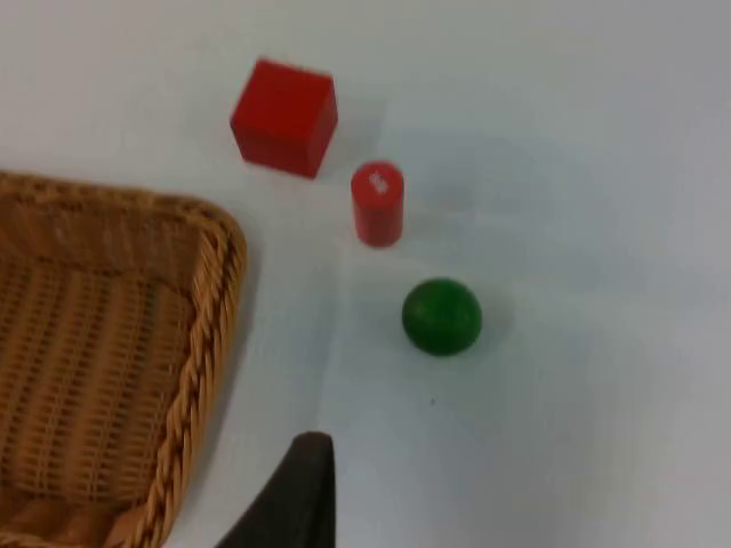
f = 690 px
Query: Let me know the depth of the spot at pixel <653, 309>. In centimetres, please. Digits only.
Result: 40.3
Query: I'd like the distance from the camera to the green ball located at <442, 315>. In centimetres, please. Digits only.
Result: 36.8
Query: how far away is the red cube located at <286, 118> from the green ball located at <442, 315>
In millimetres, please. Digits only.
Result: 148
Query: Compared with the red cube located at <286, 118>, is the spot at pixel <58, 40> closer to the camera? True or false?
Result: false
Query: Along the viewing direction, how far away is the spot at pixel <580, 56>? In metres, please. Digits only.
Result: 0.474
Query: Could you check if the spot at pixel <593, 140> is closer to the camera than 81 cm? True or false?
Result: true
